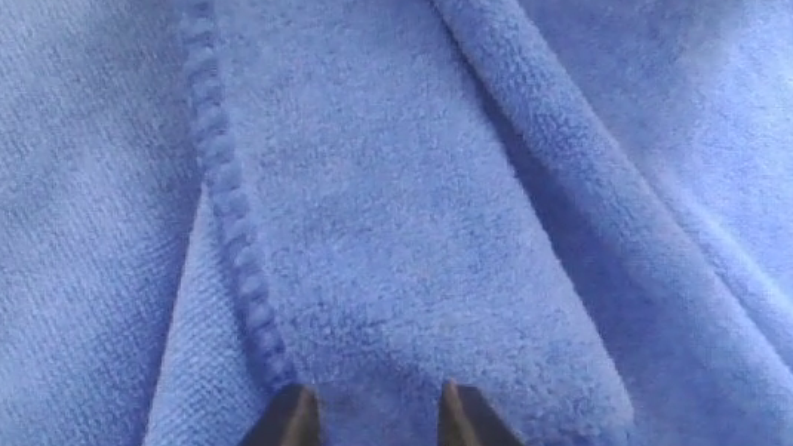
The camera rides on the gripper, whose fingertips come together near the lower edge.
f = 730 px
How far must the fingertips go to be at the towel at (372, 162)?
A) 8.9 cm B) 16.5 cm C) 4.8 cm D) 30.4 cm
C
does the gripper need to shift left to line up with the stitched hem at (220, 166)
A) Yes B) No
A
In this picture, how far from the camera is the stitched hem at (220, 166)?
A) 6.4 cm B) 12.6 cm
B
how far up or down should you move the gripper, in its own frame, to line up on the stitched hem at (220, 166)?
A) down 4.0 cm B) up 4.0 cm
B
